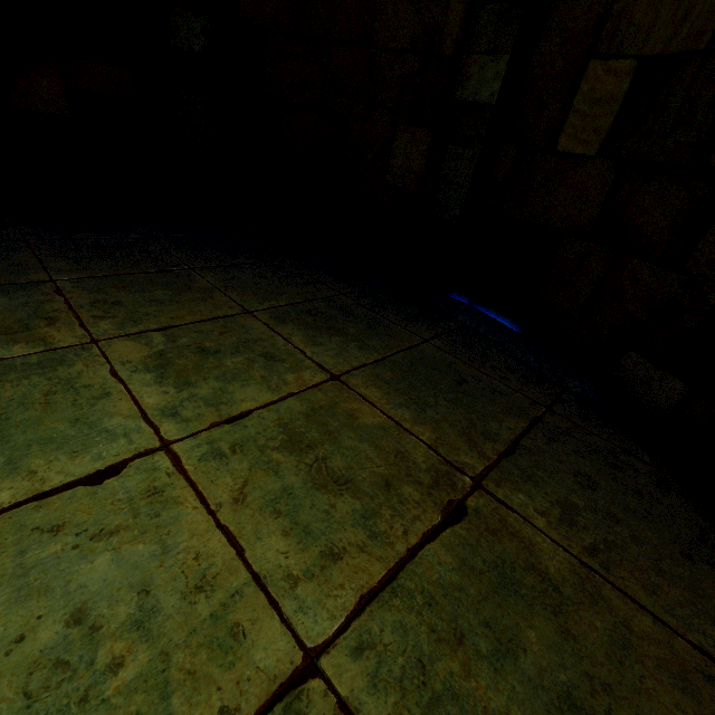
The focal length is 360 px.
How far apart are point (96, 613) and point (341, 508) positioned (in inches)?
35.4

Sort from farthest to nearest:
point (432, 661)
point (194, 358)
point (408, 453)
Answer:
point (194, 358) → point (408, 453) → point (432, 661)

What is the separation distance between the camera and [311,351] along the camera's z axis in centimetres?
272

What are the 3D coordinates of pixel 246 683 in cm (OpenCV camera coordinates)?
(-33, 96, 105)

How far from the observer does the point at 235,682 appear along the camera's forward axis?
3.44 ft

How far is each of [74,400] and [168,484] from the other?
0.80m

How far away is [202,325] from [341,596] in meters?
2.15

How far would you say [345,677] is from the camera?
1104mm

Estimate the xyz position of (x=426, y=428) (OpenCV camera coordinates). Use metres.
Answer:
(0.42, 0.44, 2.19)

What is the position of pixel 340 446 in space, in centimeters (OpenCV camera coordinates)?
(-9, 48, 193)

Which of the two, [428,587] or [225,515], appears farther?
[225,515]

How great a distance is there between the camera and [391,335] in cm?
320

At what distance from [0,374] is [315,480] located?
1808 mm

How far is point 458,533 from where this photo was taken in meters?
1.61

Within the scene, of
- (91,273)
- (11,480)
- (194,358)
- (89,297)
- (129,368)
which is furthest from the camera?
(91,273)

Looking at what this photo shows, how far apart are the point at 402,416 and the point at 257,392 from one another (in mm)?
913

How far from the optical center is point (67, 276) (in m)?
3.04

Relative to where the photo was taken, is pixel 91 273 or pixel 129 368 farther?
pixel 91 273

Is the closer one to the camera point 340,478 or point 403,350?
point 340,478

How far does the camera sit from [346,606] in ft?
4.18

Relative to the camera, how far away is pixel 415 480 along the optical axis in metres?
1.82

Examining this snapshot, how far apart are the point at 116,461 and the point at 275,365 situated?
3.57 ft

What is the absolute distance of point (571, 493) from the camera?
6.40 feet
